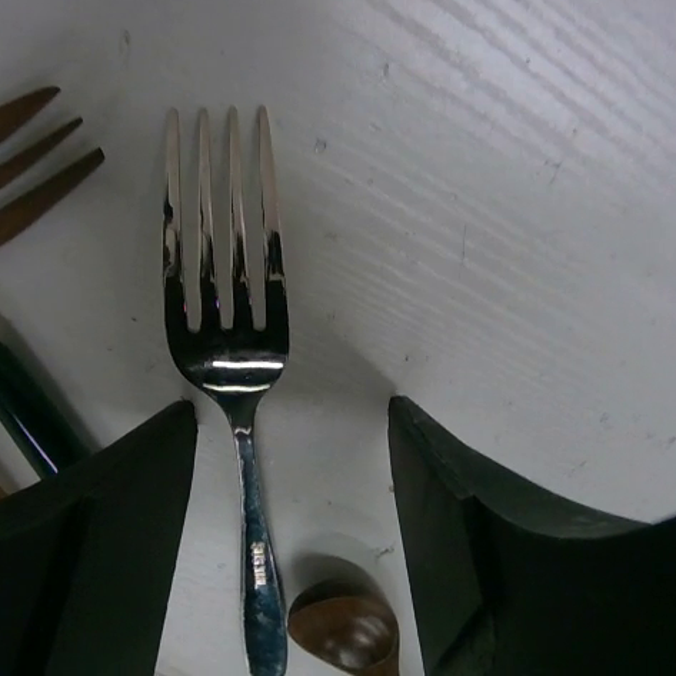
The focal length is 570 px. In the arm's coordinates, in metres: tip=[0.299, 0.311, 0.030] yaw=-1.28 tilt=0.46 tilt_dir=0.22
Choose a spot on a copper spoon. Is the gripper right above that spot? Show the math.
Copper spoon: pixel (342, 622)
Going straight down, the gripper lands at: (291, 407)
Error right in the picture: about 0.014 m
Error up in the picture: about -0.070 m
Picture right, in the arm's axes = (cos(yaw), sin(yaw)) = (cos(-1.28), sin(-1.28)) = (0.287, -0.958)
Picture up, in the arm's axes = (-sin(yaw), cos(yaw)) = (0.958, 0.287)
Move = error right * picture right + error up * picture up = 0.014 * (0.287, -0.958) + (-0.070) * (0.958, 0.287) = (-0.063, -0.034) m
Target = tip + move = (0.299, 0.311) + (-0.063, -0.034) = (0.236, 0.277) m
Distance to move = sqrt((-0.063)^2 + (-0.034)^2) = 0.072 m
Lined up (within 0.02 m)? 0.072 >= 0.02, so no
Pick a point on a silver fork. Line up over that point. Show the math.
Silver fork: pixel (233, 365)
Going straight down, the gripper lands at: (291, 407)
Error right in the picture: about -0.012 m
Error up in the picture: about 0.018 m
Picture right, in the arm's axes = (cos(yaw), sin(yaw)) = (cos(-1.28), sin(-1.28)) = (0.287, -0.958)
Picture up, in the arm's axes = (-sin(yaw), cos(yaw)) = (0.958, 0.287)
Move = error right * picture right + error up * picture up = -0.012 * (0.287, -0.958) + 0.018 * (0.958, 0.287) = (0.014, 0.017) m
Target = tip + move = (0.299, 0.311) + (0.014, 0.017) = (0.313, 0.328) m
Distance to move = sqrt(0.014^2 + 0.017^2) = 0.022 m
Already lined up (within 0.02 m)? 0.022 >= 0.02, so no
